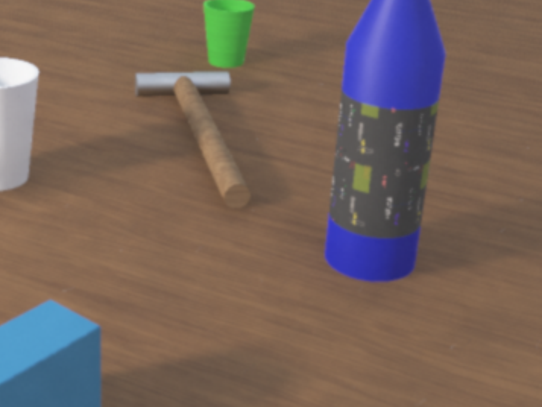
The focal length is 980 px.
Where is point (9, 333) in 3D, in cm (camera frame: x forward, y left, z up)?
(58.5, 15.6, -7.7)

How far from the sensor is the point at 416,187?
77.4 centimetres

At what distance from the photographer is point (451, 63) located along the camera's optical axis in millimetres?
1338

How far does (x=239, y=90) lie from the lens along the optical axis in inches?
46.61

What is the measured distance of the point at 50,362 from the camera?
0.571 meters

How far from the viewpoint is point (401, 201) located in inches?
30.35

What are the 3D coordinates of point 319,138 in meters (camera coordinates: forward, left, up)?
(1.063, -0.053, 0.070)

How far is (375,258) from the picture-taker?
0.791m

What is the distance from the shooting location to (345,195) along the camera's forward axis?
0.781 m

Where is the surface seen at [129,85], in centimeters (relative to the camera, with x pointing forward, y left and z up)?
(117.3, 17.1, 14.2)

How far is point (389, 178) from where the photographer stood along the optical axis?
2.492 ft

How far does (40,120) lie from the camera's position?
1.056 m
